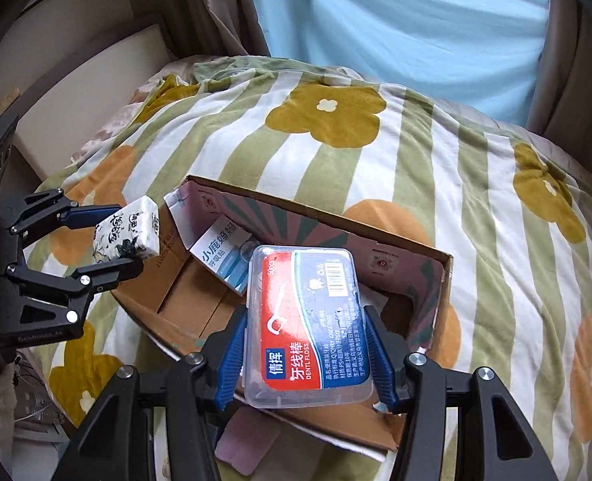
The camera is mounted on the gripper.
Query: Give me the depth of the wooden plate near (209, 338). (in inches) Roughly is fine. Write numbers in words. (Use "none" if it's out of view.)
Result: none
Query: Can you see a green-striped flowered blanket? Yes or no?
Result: Yes.
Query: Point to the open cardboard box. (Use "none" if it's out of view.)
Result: (443, 280)
